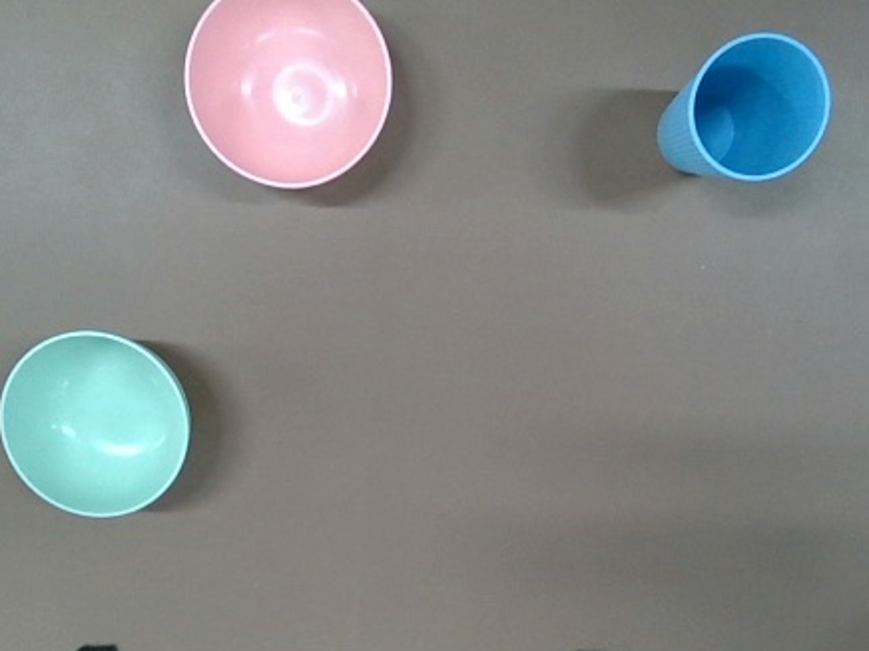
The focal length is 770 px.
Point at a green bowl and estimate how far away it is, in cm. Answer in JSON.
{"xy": [96, 423], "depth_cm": 59.1}
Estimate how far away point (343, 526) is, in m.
0.608
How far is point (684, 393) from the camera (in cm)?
58.3
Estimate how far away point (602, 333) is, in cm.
57.7
